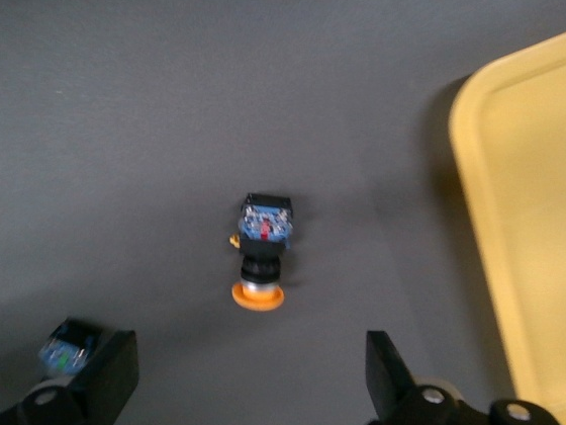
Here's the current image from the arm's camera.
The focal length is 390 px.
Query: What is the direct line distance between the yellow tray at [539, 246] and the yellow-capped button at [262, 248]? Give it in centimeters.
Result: 20.7
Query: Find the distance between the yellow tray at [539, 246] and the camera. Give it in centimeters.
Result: 29.6
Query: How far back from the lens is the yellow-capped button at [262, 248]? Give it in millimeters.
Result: 270
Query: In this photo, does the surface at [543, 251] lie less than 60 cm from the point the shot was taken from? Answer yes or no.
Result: Yes
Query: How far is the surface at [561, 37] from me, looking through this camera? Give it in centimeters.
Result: 22.1
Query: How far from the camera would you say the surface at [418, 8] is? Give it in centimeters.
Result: 24.6
